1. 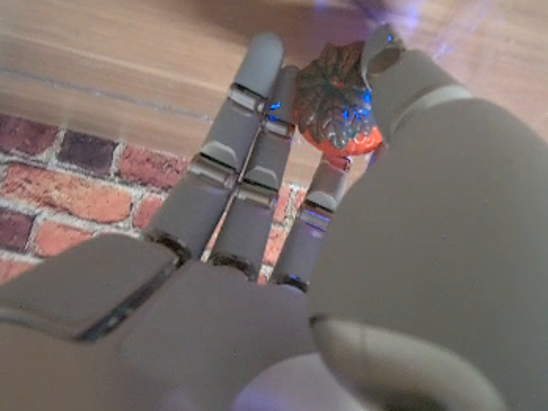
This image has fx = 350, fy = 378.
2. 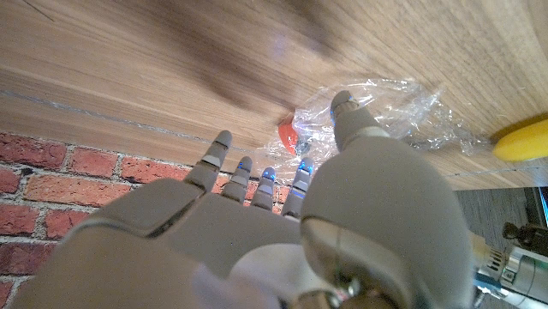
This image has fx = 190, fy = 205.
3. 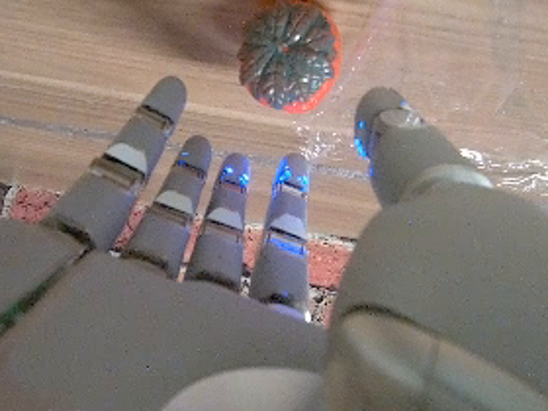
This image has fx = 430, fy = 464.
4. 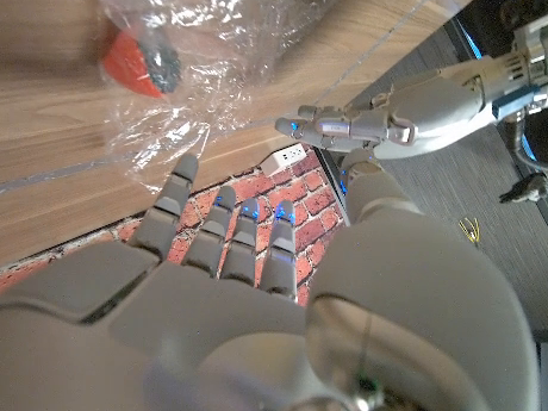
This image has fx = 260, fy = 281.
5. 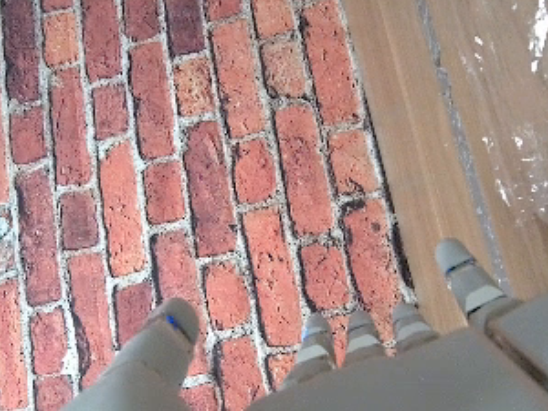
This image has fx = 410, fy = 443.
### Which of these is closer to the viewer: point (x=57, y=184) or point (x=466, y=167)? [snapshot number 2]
Point (x=466, y=167) is the nearer one.

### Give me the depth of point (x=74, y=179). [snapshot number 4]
Depth: 0.293 m.

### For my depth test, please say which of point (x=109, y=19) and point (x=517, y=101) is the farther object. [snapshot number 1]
point (x=109, y=19)

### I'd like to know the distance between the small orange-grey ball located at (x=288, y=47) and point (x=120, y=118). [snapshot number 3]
Around 0.189 m, point to point.

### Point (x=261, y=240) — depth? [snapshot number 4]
Point (x=261, y=240) sits about 0.743 m away.

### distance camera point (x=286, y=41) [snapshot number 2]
0.136 m.

